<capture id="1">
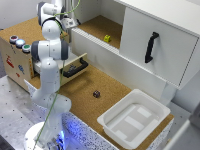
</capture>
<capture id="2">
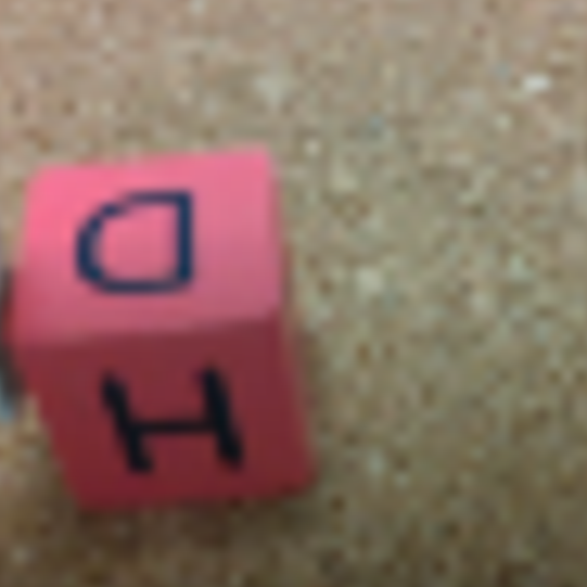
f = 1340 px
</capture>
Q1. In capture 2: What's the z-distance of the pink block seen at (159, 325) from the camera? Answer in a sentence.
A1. The depth of the pink block seen at (159, 325) is 16.9 cm.

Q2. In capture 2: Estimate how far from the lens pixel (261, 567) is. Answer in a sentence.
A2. The range from the camera to pixel (261, 567) is 18.4 cm.

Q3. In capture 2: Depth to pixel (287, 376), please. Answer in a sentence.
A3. The camera sees pixel (287, 376) at a depth of 17.6 cm.

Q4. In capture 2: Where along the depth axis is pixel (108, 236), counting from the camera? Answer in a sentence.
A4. Along the camera's viewing axis, pixel (108, 236) is 18.1 cm out.

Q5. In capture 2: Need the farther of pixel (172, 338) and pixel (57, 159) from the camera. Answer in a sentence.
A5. Between pixel (172, 338) and pixel (57, 159), the greater distance from the camera belongs to pixel (57, 159).

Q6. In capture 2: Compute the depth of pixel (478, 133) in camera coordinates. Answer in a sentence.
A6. Pixel (478, 133) lies at roughly 24.5 cm from the camera.

